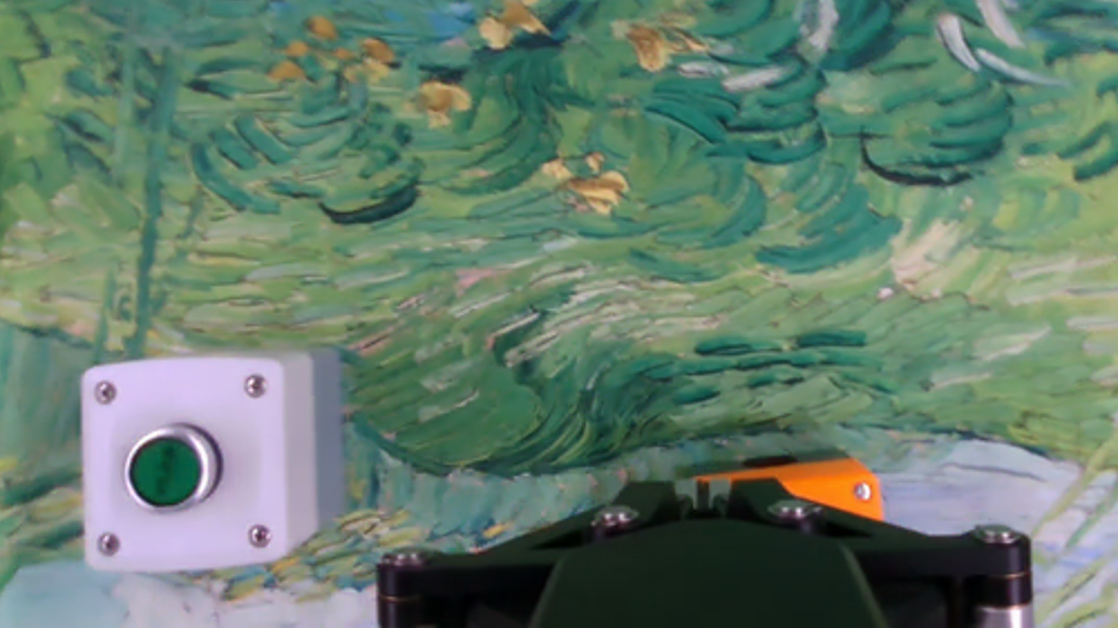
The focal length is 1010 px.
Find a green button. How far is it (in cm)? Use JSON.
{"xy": [168, 470], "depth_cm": 34.8}
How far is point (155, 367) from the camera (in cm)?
36.0
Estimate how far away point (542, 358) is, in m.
0.44
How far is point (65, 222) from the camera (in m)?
0.43
